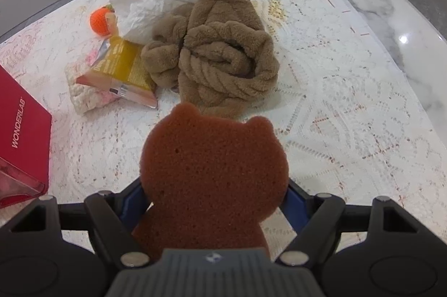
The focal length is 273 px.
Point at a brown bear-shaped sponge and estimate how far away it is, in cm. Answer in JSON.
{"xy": [212, 170], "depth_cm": 10.3}
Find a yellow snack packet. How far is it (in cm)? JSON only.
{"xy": [122, 76], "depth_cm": 25.5}
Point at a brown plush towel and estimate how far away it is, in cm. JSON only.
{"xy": [220, 50], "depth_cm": 22.0}
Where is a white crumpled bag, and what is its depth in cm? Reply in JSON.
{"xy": [147, 0], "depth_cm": 24.9}
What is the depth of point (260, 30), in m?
0.213
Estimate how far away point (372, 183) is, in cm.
19.1
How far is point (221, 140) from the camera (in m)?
0.106
